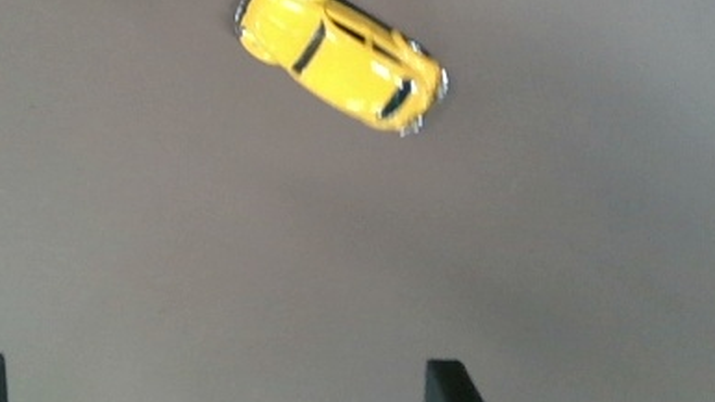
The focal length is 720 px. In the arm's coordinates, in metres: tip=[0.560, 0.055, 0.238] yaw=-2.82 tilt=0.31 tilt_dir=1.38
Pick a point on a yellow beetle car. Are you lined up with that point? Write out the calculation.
Yellow beetle car: pixel (358, 63)
Spot straight below the gripper: (307, 79)
Gap right in the image ≈ 0.024 m
Gap up in the image ≈ 0.009 m
Image right, in the arm's axes = (cos(yaw), sin(yaw)) = (cos(-2.82), sin(-2.82)) = (-0.949, -0.316)
Image up, in the arm's axes = (-sin(yaw), cos(yaw)) = (0.316, -0.949)
Move = gap right · image right + gap up · image up = 0.024 · (-0.949, -0.316) + 0.009 · (0.316, -0.949) = (-0.020, -0.016) m
Target = tip + move = (0.560, 0.055) + (-0.020, -0.016) = (0.540, 0.039) m
Distance to move = √((-0.020)² + (-0.016)²) = 0.026 m
Lined up (within 0.02 m)? 0.026 ≥ 0.02, so no
